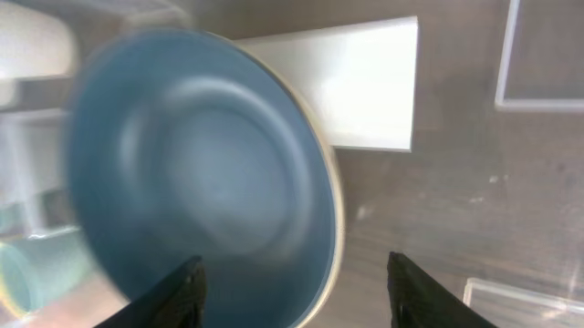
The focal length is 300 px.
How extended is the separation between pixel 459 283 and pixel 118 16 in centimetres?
34.2

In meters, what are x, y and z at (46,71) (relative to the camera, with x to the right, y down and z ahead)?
(-0.251, -0.095, 0.304)

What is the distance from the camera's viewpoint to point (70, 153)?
0.219 m

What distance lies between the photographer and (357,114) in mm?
185

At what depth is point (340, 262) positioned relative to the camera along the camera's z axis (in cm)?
21.4

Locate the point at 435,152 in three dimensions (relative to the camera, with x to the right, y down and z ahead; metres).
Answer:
(0.085, -0.006, 0.171)

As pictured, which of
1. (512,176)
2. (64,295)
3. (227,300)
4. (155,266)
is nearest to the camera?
(512,176)

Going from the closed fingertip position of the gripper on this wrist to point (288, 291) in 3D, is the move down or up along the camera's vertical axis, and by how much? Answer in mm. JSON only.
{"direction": "down", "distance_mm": 50}

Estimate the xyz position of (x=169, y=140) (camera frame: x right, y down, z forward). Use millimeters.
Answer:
(-96, -18, 237)

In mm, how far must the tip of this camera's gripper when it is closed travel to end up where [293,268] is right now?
110

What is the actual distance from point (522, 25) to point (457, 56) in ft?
0.095

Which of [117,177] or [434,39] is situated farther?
[117,177]

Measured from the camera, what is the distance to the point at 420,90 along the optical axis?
6.58 inches

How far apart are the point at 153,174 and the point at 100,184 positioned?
0.132 ft

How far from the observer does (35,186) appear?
21.4cm

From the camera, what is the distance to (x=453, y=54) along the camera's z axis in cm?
15.7

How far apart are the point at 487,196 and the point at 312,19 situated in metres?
0.147

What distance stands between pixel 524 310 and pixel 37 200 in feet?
1.079

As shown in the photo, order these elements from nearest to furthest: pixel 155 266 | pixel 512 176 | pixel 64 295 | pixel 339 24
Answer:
pixel 512 176
pixel 339 24
pixel 155 266
pixel 64 295

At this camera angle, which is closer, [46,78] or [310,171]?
[310,171]

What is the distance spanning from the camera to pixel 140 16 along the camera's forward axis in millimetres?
252

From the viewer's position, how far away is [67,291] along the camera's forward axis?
307mm

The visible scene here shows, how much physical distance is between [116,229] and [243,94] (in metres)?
0.156

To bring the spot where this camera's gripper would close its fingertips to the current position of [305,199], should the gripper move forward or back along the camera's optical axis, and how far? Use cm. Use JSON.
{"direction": "forward", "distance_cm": 9.8}

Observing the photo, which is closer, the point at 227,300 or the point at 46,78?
the point at 227,300

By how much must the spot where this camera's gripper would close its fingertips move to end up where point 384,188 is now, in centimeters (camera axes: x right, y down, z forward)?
(6.1, -1.9, 9.3)

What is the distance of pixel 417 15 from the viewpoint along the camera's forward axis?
0.160m
